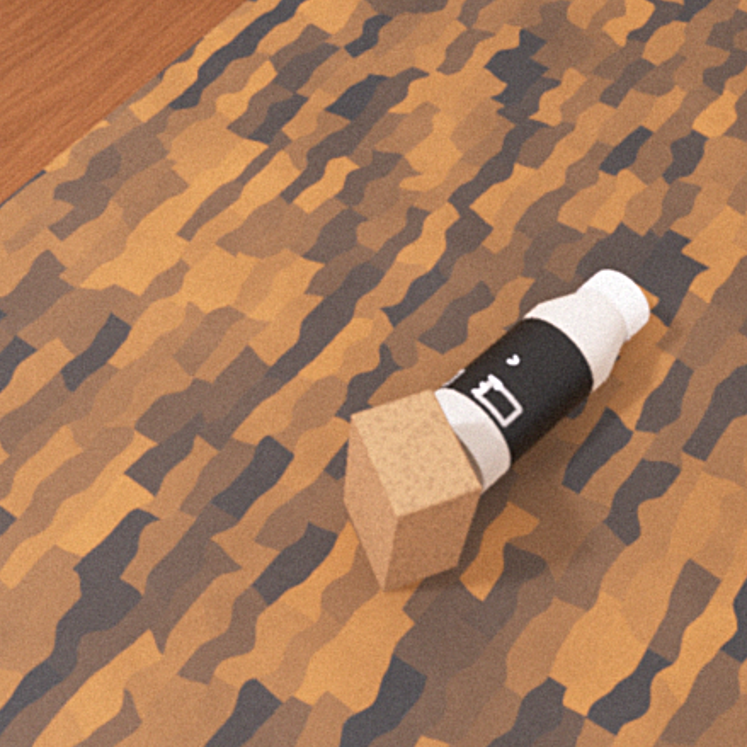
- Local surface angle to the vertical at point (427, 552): 0°
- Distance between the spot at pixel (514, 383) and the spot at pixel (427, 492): 80 mm
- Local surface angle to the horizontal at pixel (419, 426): 0°
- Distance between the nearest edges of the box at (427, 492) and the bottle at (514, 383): 7 mm
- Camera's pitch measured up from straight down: 31°
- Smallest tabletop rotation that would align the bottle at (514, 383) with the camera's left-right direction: 44°
